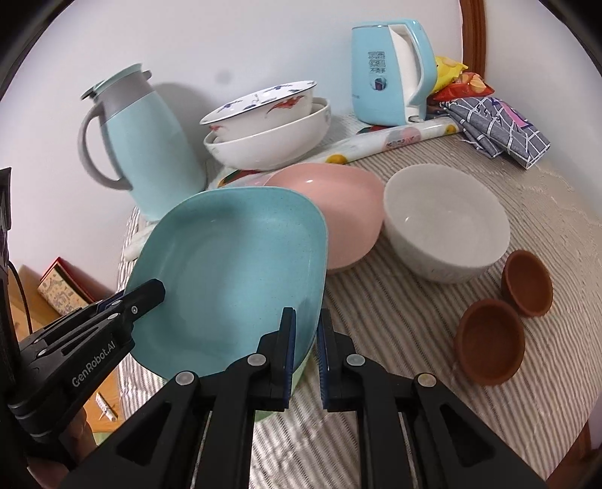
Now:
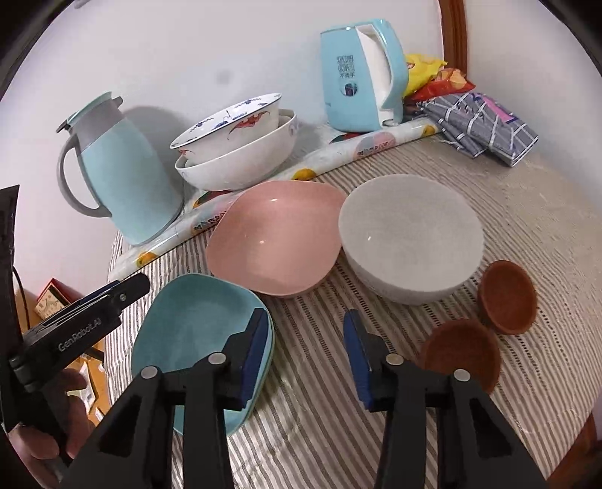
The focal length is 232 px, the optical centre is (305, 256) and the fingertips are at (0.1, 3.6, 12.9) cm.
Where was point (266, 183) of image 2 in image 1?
[300, 164]
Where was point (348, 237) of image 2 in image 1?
[394, 216]
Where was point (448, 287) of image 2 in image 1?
[481, 266]
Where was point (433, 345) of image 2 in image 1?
[468, 323]
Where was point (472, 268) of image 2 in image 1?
[501, 251]
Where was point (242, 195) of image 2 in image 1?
[275, 174]
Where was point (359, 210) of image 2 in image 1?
[401, 193]
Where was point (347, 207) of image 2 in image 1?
[390, 189]
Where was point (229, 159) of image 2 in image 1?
[262, 139]
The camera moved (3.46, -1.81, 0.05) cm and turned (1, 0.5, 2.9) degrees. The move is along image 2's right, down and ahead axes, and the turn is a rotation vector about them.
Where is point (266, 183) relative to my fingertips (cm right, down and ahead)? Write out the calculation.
In image 1: (300, 164)
Lens distortion: too large to triangulate
Depth ≈ 27.4 cm
Right of the camera ≈ -4.9 cm
Down from the camera ≈ -9.0 cm
From the fingertips = (right, down, depth) - fingertips = (-4.9, -9.0, 27.4) - (0.1, 3.6, 12.9) = (-5.0, -12.6, 14.5) cm
If I closed now, would that point be between the fingertips? no
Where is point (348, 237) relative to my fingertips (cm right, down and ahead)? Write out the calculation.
In image 1: (394, 216)
Lens distortion: too large to triangulate
Depth ≈ 17.3 cm
Right of the camera = (x - centre x) * depth / focal length = (348 - 305) * 17.3 / 232 = 3.2 cm
Down from the camera = (y - centre y) * depth / focal length = (237 - 256) * 17.3 / 232 = -1.4 cm
From the fingertips = (right, down, depth) - fingertips = (3.2, -1.4, 17.3) - (0.1, 3.6, 12.9) = (3.1, -5.0, 4.4) cm
If I closed now, would that point be between the fingertips? no
